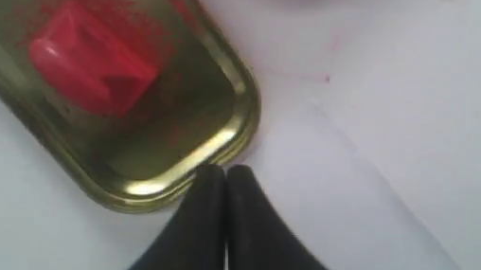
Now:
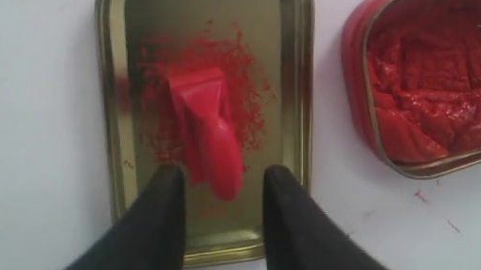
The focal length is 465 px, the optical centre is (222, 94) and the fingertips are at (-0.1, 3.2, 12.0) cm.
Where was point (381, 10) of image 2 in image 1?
out of view
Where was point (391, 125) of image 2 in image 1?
out of view
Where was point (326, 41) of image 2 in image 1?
out of view
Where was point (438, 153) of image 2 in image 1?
out of view
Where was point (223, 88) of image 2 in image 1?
[80, 16]
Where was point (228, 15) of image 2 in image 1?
out of view
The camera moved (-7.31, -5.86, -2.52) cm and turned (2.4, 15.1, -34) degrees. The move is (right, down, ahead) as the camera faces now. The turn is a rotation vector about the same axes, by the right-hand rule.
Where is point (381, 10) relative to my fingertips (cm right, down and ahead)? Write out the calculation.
Match in image 1: out of view, so can't triangulate
Depth by eye ≈ 20.0 cm
Right of the camera = (x − centre x) × depth / focal length = (381 − 222) × 20.0 / 465 = 6.8 cm
Down from the camera = (y − centre y) × depth / focal length = (10 − 94) × 20.0 / 465 = -3.6 cm
Offset = (right, down, depth) − fingertips = (6.8, -3.6, 20.0) − (-0.1, 3.2, 12.0) = (6.9, -6.8, 8.0) cm
Would closing now pinch that exact spot? no
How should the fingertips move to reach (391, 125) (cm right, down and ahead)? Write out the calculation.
Match in image 1: out of view, so can't triangulate
Depth by eye ≈ 20.7 cm
Right of the camera = (x − centre x) × depth / focal length = (391 − 222) × 20.7 / 465 = 7.5 cm
Down from the camera = (y − centre y) × depth / focal length = (125 − 94) × 20.7 / 465 = 1.4 cm
Offset = (right, down, depth) − fingertips = (7.5, 1.4, 20.7) − (-0.1, 3.2, 12.0) = (7.6, -1.8, 8.7) cm
Would closing now pinch that exact spot? no
